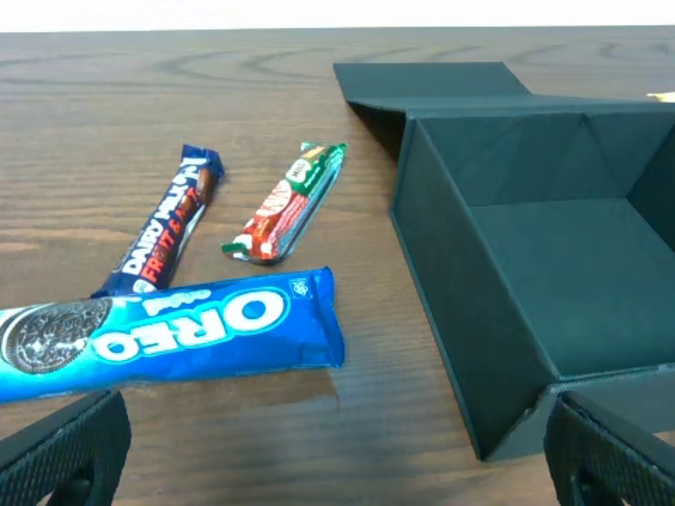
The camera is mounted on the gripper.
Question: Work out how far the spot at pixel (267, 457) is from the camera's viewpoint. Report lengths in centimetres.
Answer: 21.2

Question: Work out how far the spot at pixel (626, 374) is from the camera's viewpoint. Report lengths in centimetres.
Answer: 16.6

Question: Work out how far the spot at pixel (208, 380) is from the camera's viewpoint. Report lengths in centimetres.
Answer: 23.6

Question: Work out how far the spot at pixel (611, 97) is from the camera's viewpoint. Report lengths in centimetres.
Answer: 49.2

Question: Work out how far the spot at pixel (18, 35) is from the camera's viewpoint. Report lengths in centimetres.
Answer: 49.5

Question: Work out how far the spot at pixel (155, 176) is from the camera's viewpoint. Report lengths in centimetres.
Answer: 34.5

